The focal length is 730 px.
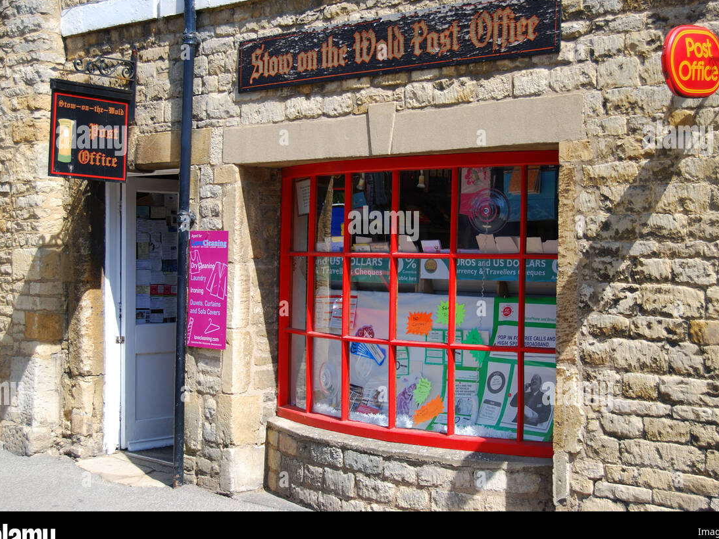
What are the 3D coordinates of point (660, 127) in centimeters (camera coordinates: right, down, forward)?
(151, -71, 362)

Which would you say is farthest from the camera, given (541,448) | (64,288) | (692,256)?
(64,288)

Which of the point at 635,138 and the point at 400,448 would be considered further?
the point at 400,448

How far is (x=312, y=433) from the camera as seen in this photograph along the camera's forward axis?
499 cm

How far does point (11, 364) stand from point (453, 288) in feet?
13.5

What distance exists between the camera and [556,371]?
154 inches

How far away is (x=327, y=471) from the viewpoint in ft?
15.9

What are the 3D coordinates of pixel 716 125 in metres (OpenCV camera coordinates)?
(1.73, -0.70, 3.48)

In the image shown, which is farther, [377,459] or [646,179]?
[377,459]

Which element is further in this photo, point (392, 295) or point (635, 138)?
point (392, 295)

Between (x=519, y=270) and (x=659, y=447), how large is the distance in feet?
4.12

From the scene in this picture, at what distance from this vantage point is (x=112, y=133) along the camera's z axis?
575 centimetres

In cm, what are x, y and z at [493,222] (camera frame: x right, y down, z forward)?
(81, -29, 441)

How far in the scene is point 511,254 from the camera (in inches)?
171

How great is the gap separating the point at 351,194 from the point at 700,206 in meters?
2.26

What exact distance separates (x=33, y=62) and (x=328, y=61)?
3.07 meters

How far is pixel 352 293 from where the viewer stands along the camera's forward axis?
5.02 metres

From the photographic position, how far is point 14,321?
21.1ft

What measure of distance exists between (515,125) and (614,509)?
2.10m

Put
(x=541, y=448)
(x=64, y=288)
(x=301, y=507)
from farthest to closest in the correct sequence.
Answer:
(x=64, y=288)
(x=301, y=507)
(x=541, y=448)

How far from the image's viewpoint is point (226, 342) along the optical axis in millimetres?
5217

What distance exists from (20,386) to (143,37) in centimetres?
311

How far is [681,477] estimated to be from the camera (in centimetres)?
355
